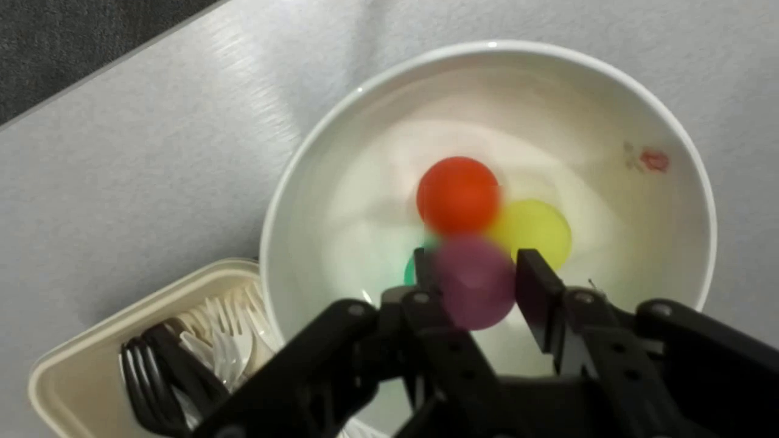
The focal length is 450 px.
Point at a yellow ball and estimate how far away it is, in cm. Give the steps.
Position in the image: (544, 233)
Endpoints: (494, 225), (571, 239)
Apparent span = √((571 − 494)² + (239 − 225)²) = 78 px
Physical span ≈ 3.9 cm
Depth = focal length × physical span / apparent span = 450 × 3.9 / 78 = 22.5 cm
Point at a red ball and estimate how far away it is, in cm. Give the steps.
Position in the image: (458, 191)
Endpoints: (416, 196), (501, 196)
Apparent span = 501 − 416 = 85 px
Physical span ≈ 4.2 cm
Depth = focal length × physical span / apparent span = 450 × 4.2 / 85 = 22.2 cm
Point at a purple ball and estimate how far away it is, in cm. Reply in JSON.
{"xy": [478, 291], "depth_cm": 17.3}
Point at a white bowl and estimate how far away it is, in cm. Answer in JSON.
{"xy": [644, 230], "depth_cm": 19.8}
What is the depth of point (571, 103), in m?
0.179
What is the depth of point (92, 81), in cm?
22.5
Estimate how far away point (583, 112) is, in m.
0.181
